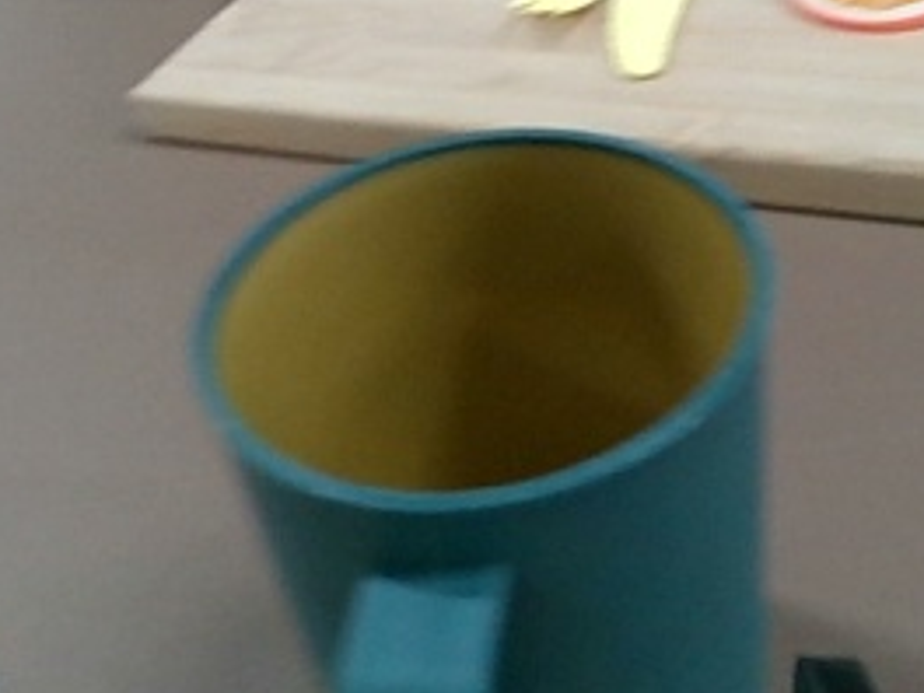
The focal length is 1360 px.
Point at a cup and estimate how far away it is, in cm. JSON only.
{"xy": [498, 526], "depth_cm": 16.1}
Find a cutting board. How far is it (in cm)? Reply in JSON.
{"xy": [813, 36], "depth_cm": 40.0}
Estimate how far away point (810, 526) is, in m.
0.270
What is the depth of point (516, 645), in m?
0.173
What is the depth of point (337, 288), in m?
0.217
